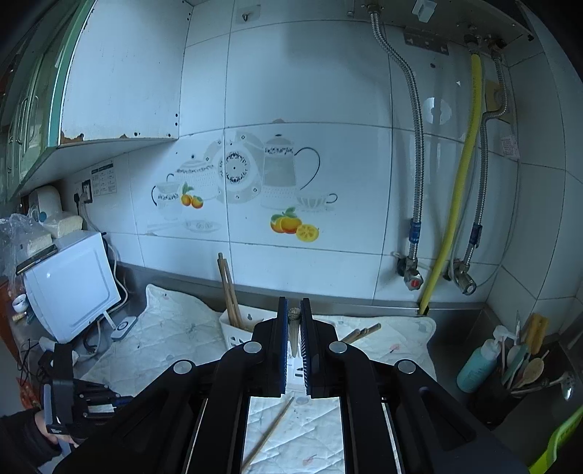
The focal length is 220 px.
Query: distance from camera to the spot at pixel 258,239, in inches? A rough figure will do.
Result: roughly 19 inches
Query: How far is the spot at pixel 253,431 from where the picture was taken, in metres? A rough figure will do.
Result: roughly 0.28 metres
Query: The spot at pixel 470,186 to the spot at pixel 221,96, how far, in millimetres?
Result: roughly 526 millimetres
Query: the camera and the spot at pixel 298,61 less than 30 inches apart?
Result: yep
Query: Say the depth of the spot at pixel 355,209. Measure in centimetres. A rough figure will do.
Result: roughly 41 centimetres
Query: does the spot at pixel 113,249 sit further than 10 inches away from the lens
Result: yep
